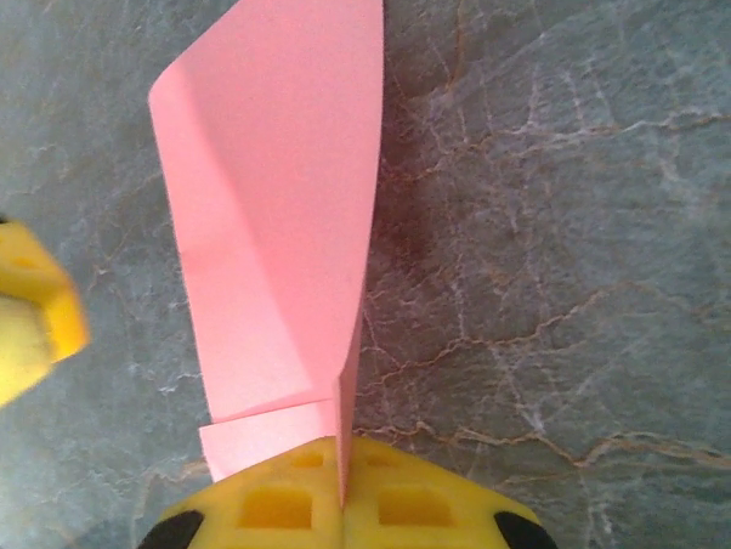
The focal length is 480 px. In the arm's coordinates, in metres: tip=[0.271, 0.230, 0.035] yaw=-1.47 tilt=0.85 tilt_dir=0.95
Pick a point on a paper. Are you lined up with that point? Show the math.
Paper: pixel (267, 109)
Where the gripper would land, going straight down: (407, 439)
Gap right in the image ~ -0.046 m
Gap up in the image ~ 0.089 m
Image right, in the arm's axes = (cos(yaw), sin(yaw)) = (cos(-1.47), sin(-1.47)) = (0.101, -0.995)
Image up, in the arm's axes = (-sin(yaw), cos(yaw)) = (0.995, 0.101)
Move = gap right * image right + gap up * image up = -0.046 * (0.101, -0.995) + 0.089 * (0.995, 0.101) = (0.084, 0.055) m
New position = tip + move = (0.271, 0.230) + (0.084, 0.055) = (0.355, 0.285) m
Length of the move = sqrt(0.084**2 + 0.055**2) = 0.100 m
Lined up (within 0.02 m)? 0.100 >= 0.02, so no
